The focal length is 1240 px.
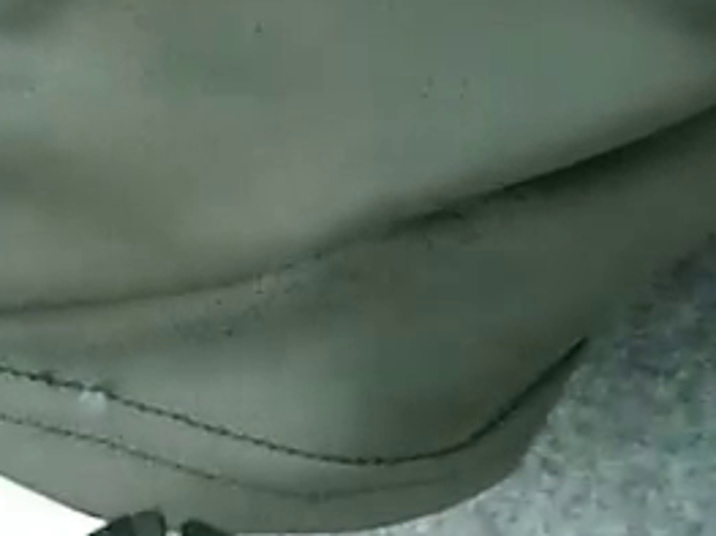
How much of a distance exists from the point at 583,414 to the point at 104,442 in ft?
0.217

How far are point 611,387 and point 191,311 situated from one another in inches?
2.36

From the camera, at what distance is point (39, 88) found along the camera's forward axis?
0.139 m

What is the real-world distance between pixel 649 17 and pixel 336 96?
0.108 ft

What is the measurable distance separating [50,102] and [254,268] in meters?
0.031

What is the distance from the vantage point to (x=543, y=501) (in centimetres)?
17.6

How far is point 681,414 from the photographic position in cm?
17.3

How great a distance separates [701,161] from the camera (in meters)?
0.146

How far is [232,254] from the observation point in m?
0.146

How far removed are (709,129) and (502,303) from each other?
0.030 metres

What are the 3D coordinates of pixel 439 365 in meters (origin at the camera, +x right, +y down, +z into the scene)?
(0.010, 0.012, 0.151)

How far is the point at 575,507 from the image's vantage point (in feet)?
0.575

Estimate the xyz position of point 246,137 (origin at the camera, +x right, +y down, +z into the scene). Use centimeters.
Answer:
(-1.3, -1.5, 14.0)

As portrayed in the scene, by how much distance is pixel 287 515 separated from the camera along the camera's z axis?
0.162 m

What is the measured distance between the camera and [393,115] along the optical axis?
0.138 meters

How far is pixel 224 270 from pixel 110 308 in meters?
0.018

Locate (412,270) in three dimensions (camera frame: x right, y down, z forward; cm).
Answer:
(0.6, 0.0, 14.8)

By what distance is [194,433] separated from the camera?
0.158 meters
